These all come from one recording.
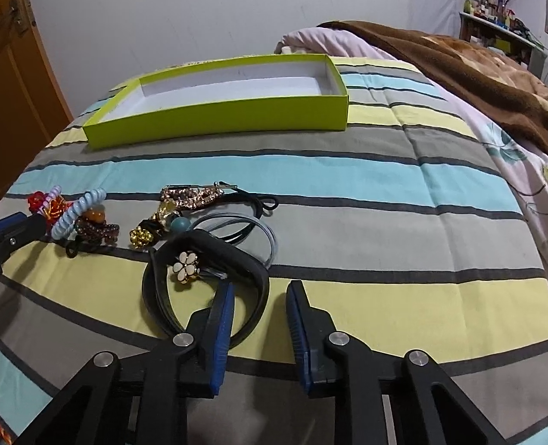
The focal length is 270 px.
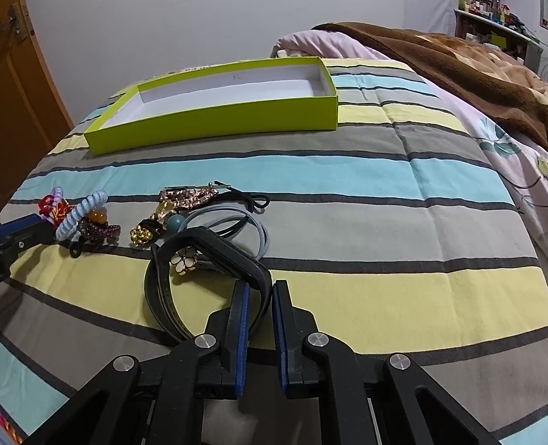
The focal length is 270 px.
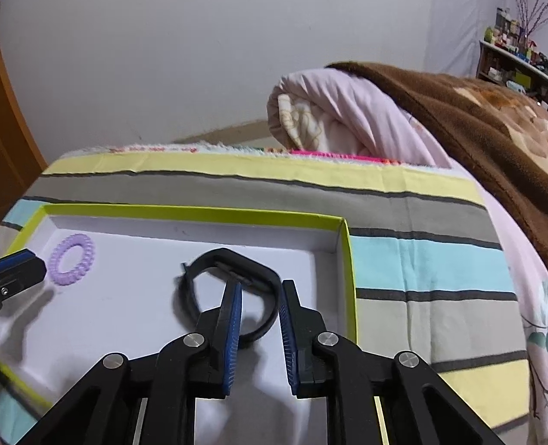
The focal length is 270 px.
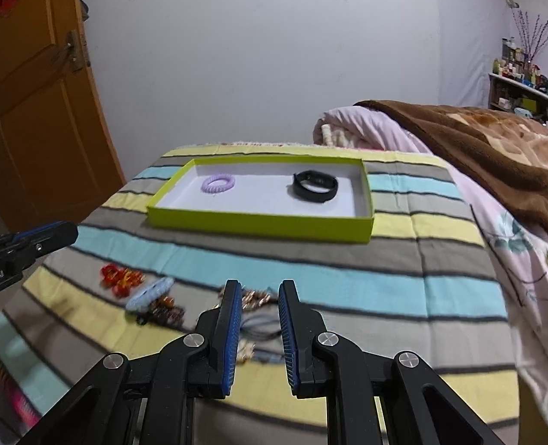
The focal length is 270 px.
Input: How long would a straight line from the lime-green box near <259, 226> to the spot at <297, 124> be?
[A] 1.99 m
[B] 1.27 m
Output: B
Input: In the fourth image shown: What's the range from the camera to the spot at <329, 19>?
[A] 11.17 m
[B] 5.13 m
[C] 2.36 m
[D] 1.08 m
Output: D
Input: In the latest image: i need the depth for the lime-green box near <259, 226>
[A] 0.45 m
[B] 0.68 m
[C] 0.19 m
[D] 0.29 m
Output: D
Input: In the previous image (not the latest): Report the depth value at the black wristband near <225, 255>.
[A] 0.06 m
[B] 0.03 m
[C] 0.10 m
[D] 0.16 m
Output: D
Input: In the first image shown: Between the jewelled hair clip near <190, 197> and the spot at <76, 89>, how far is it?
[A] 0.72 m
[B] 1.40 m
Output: B
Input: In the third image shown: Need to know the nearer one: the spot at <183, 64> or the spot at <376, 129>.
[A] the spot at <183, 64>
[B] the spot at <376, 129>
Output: B
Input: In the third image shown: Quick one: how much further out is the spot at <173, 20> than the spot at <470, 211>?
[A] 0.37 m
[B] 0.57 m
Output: B
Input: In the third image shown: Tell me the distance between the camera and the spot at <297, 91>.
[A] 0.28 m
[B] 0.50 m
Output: B
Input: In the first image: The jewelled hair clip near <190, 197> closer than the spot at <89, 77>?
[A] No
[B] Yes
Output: B
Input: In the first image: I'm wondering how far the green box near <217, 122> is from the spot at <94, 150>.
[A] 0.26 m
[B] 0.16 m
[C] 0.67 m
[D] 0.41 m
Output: B
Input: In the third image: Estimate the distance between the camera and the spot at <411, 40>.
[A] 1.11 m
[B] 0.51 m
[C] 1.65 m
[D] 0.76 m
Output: A
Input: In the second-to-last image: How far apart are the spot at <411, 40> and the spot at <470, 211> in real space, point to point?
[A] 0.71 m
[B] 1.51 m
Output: B
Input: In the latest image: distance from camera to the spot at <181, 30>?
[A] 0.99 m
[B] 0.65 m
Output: A
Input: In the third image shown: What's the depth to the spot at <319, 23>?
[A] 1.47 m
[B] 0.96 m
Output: B
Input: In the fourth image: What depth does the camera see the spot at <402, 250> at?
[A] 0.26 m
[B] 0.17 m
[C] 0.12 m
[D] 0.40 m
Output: A
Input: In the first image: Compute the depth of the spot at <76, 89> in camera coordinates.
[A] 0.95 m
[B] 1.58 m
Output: A
